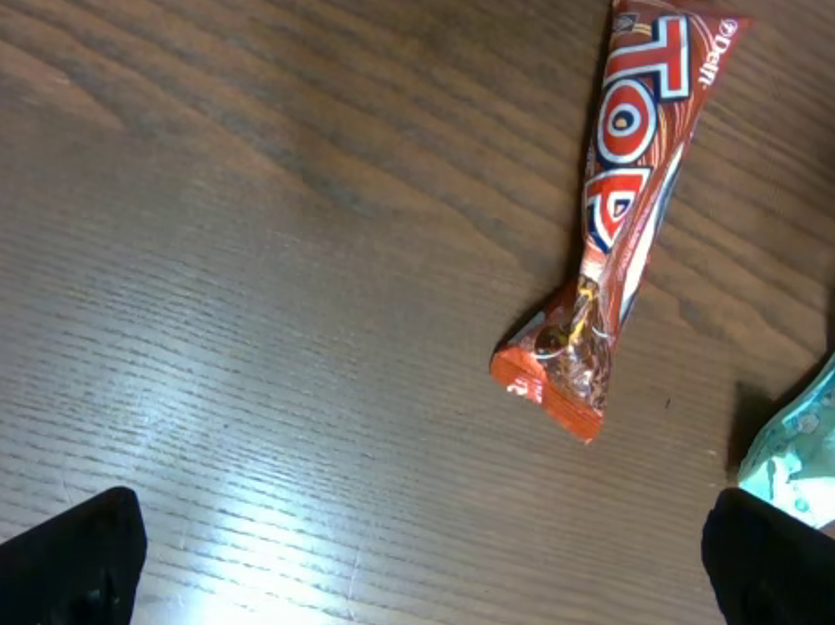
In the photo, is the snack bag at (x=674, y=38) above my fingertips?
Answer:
yes
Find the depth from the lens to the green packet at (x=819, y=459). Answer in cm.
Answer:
25.9
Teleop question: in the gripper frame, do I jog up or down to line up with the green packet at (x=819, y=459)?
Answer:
down
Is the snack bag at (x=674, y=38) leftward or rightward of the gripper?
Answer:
right
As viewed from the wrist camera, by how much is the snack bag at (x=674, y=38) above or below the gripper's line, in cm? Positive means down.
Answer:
-6.8
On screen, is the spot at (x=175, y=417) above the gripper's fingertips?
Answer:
yes
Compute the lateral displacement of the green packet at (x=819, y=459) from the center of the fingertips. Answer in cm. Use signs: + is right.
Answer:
+17.7
